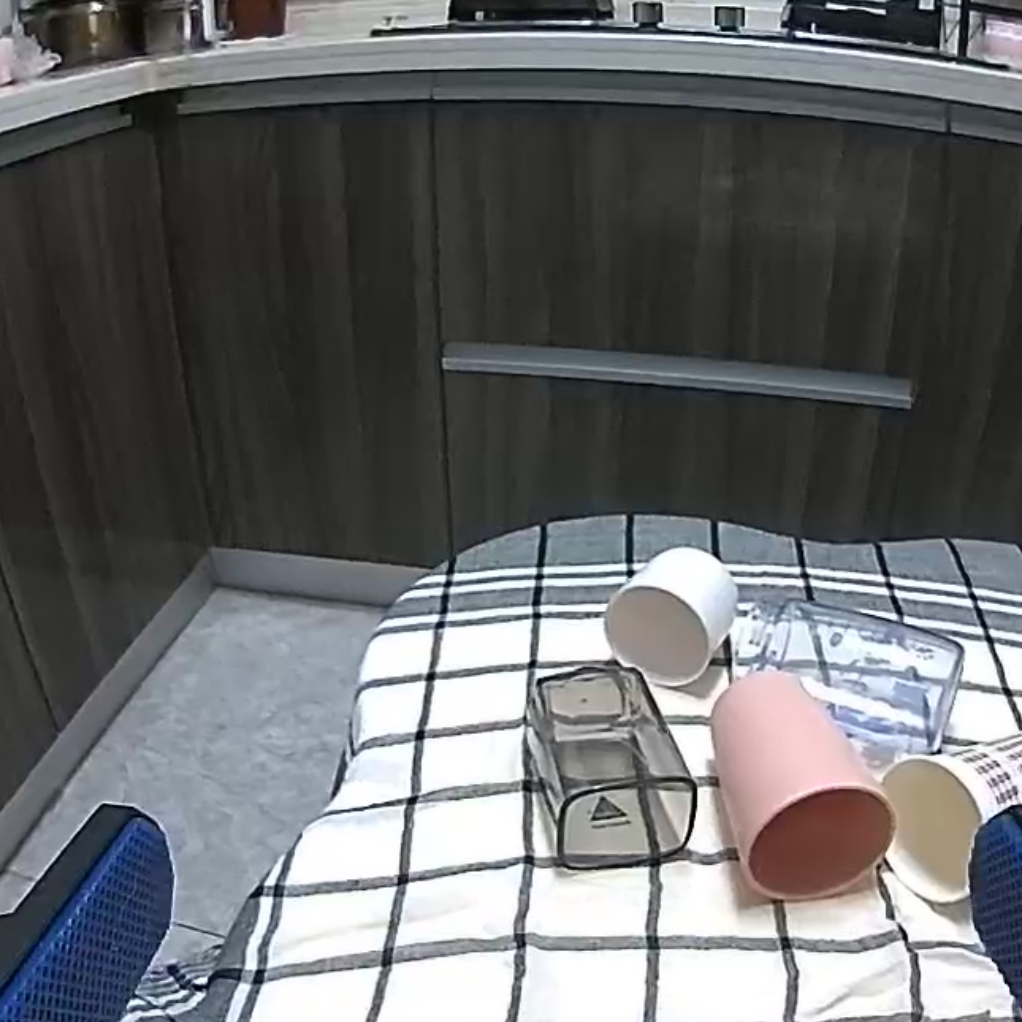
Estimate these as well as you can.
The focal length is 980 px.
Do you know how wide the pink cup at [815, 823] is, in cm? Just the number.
6.8

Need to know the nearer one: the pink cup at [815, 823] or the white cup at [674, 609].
pink cup

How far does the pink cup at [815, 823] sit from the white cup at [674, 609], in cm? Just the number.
16.0

